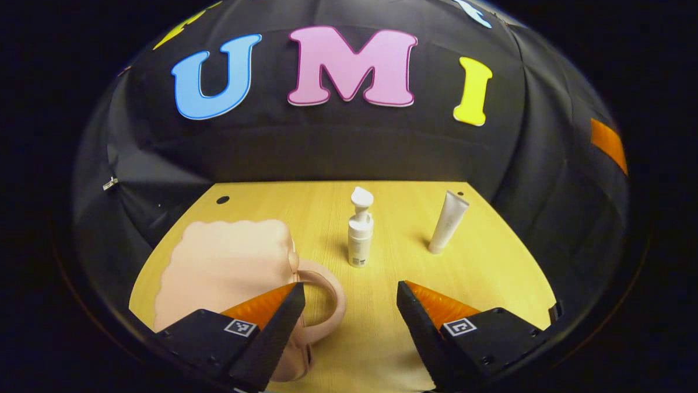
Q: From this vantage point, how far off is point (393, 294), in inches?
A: That's 12.3 in.
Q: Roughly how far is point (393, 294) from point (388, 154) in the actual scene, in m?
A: About 0.478 m, straight-line.
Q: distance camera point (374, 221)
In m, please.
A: 0.511 m.
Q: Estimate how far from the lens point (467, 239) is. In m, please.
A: Depth: 0.428 m.
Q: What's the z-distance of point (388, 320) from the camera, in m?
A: Somewhere near 0.261 m.
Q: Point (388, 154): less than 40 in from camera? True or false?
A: True.
